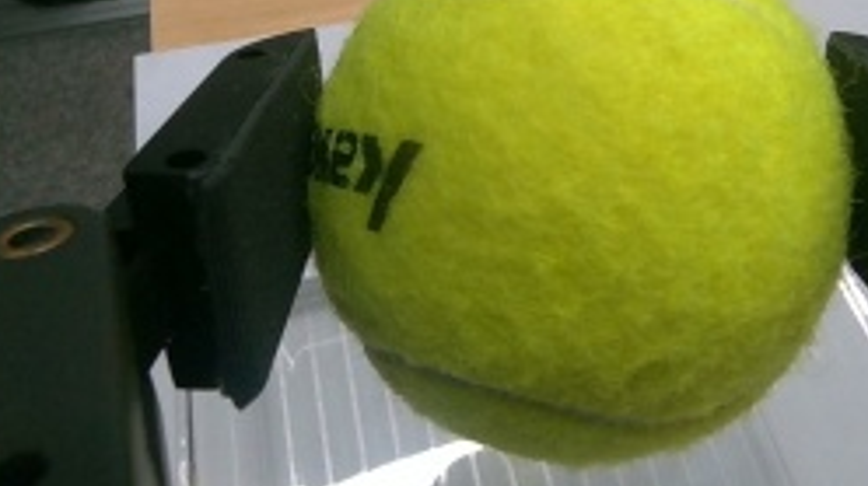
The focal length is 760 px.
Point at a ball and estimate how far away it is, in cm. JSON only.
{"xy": [575, 187], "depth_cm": 7.9}
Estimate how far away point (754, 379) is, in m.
0.088
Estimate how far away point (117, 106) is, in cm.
113.4
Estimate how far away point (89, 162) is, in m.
1.074
